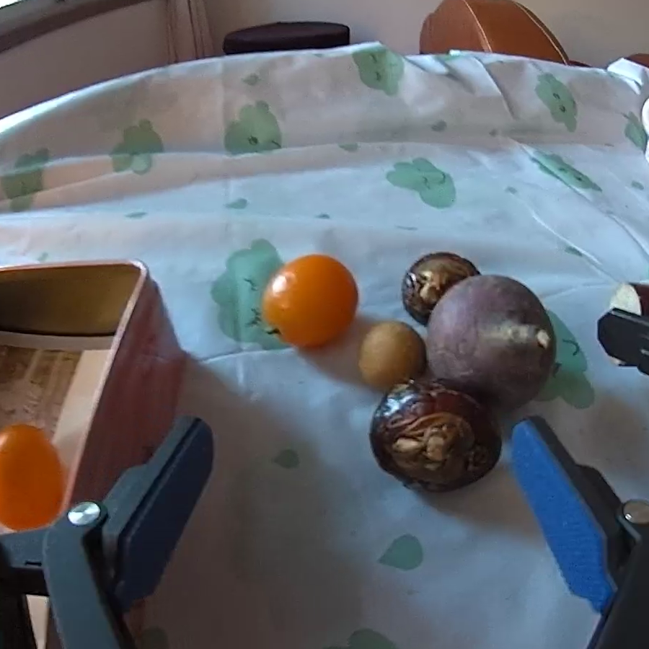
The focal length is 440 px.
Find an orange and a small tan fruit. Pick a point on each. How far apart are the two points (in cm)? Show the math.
Orange: pixel (310, 301), depth ≈ 16.6 cm
Small tan fruit: pixel (391, 355), depth ≈ 15.2 cm
Difference in the image plane ≈ 3.5 cm
Depth difference = 16.6 − 15.2 = 1.4 cm
Straight-line distance = √(difference in the image plane² + depth difference²) = √(3.5² + 1.4²) = 3.8 cm
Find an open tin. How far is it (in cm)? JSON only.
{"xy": [34, 281], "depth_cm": 14.7}
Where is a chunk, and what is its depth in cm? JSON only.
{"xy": [647, 304], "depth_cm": 13.6}
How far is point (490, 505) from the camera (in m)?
0.13
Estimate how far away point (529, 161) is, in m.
0.32
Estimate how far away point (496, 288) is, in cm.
14.2
